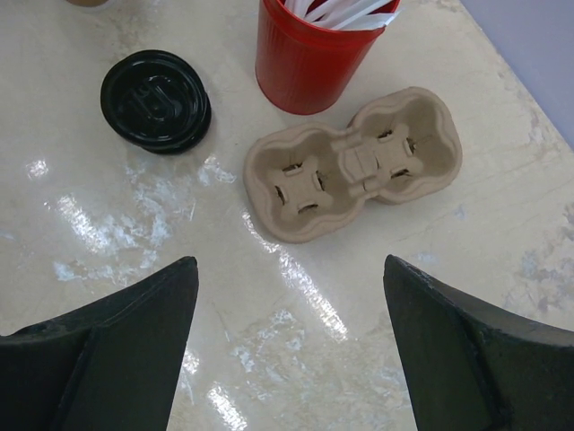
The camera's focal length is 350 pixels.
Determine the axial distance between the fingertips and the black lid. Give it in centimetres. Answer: 22.3 cm
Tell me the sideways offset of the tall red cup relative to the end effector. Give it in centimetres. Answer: right: 1.1 cm
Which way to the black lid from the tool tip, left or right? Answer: left
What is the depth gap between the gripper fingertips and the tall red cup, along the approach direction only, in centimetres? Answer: 20.7 cm
